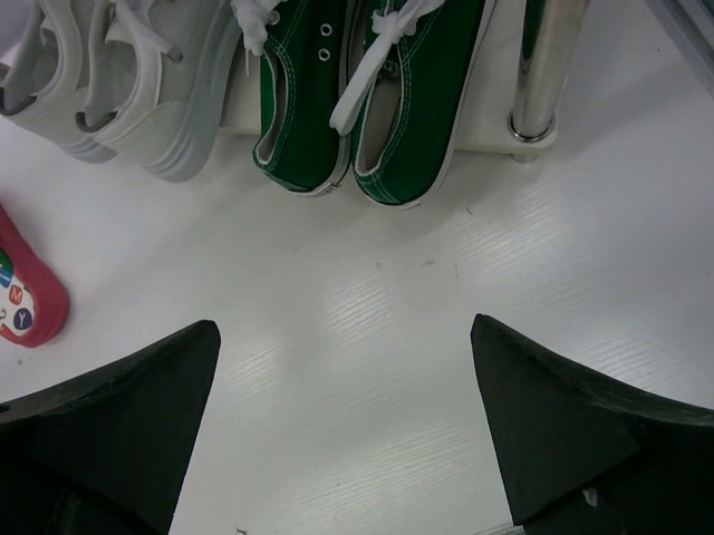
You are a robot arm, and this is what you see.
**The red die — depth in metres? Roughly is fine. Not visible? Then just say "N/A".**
N/A

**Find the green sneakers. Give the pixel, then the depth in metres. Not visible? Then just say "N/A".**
(357, 95), 0.27 meters

